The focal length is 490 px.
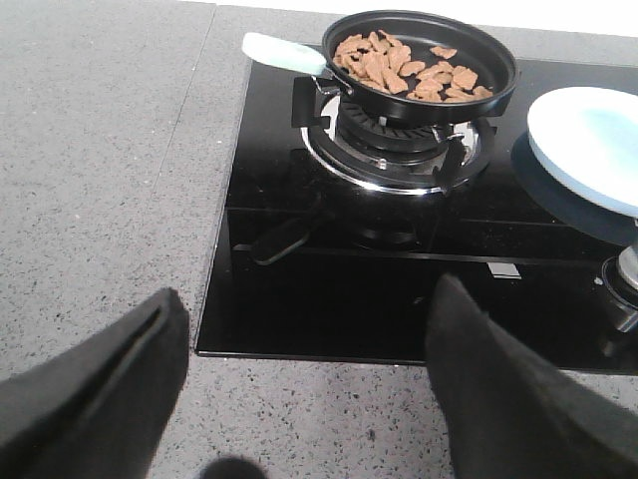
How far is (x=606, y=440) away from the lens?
0.210 ft

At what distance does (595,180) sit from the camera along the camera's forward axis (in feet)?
1.44

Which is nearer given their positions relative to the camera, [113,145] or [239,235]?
[239,235]

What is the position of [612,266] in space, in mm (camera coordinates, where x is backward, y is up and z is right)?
(-369, -37, 219)

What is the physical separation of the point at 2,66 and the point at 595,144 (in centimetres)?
60.7

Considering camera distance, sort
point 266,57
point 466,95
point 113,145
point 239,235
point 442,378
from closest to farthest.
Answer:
point 442,378 < point 266,57 < point 239,235 < point 466,95 < point 113,145

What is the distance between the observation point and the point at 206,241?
367 mm

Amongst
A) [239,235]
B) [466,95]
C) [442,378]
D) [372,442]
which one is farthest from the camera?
[466,95]

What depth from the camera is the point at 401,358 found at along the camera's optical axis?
1.016ft

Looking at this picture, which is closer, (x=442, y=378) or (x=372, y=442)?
(x=442, y=378)

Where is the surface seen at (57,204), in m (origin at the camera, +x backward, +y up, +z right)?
(-0.384, 0.010, -0.204)

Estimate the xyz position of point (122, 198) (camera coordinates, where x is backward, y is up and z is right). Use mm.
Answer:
(-394, 16, -158)

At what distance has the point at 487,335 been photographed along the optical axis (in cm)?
9.2

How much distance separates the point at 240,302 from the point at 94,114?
0.26 meters

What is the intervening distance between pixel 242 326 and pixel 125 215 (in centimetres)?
14.0

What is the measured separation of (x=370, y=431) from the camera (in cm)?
28.0

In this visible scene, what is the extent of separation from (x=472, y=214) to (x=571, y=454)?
35.2 cm

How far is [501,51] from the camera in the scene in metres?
0.43

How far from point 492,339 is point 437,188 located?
33.6 cm

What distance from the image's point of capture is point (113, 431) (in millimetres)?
79

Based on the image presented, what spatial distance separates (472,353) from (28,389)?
76 mm

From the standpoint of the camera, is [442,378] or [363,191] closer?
[442,378]

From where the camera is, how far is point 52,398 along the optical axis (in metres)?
0.07
